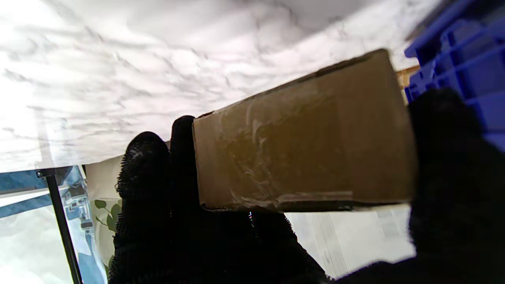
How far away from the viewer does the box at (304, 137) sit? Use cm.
Around 7 cm
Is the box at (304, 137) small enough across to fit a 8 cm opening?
Yes
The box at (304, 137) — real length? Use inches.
Around 3 in
